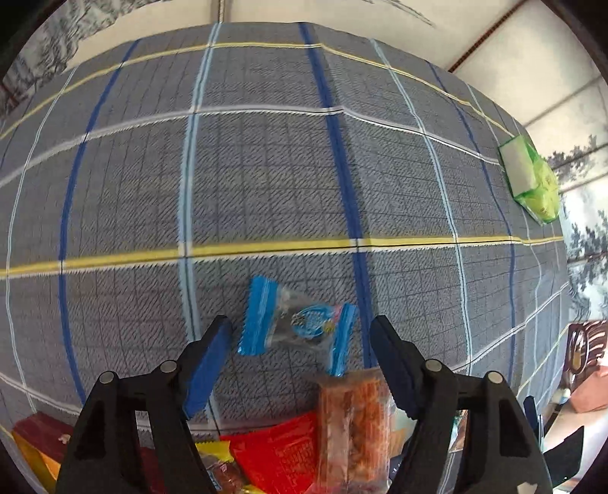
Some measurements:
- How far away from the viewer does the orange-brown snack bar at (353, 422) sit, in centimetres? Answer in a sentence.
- Seen from the camera, the orange-brown snack bar at (353, 422) lies at a depth of 10.4 cm.
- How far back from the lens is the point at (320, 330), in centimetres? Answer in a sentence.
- From where the picture was taken, the point at (320, 330) is about 12.4 cm away.
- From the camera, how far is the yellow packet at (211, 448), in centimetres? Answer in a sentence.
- Along the camera's viewing axis, the yellow packet at (211, 448) is 9.8 cm out.
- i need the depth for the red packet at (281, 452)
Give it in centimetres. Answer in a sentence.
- The distance from the camera to the red packet at (281, 452) is 10.5 cm.
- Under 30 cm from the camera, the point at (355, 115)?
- yes
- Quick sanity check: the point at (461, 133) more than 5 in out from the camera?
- yes
